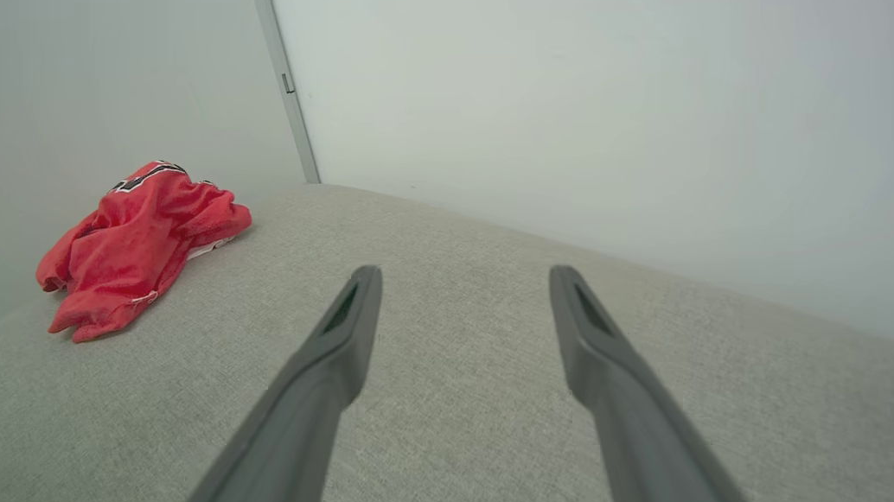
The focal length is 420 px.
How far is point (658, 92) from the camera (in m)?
0.459
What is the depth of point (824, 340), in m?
0.306
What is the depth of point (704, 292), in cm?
36.3
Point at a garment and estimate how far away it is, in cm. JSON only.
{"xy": [138, 246], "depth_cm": 37.4}
